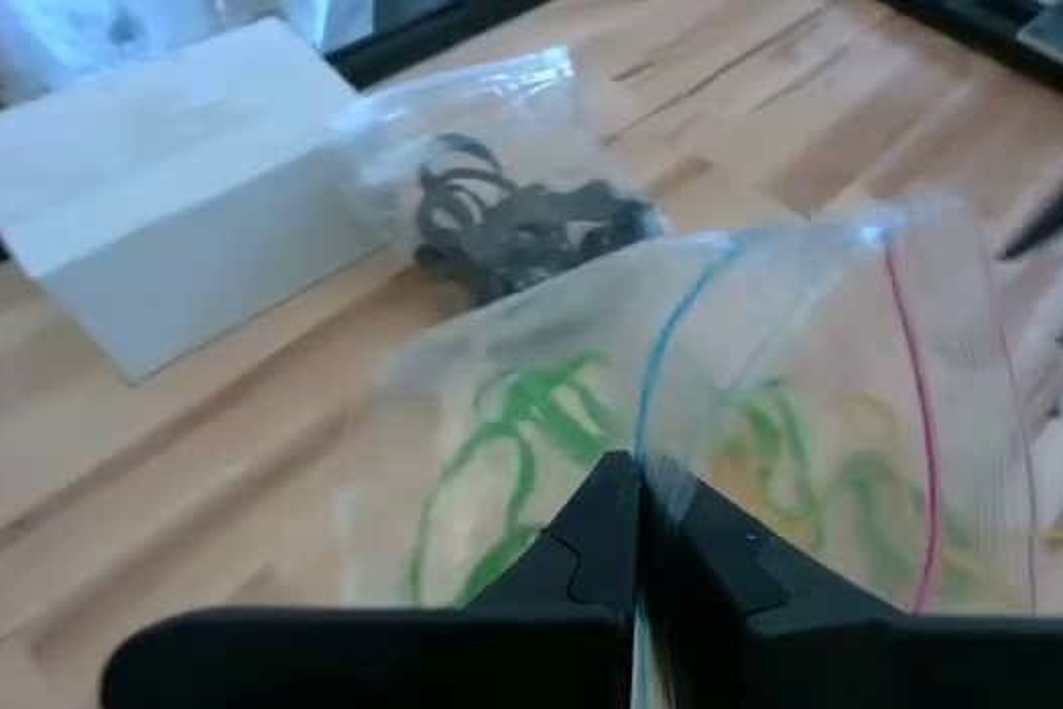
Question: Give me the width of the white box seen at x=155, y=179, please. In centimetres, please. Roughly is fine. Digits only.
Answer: 16

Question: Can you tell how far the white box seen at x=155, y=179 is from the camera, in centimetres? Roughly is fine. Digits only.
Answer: 27

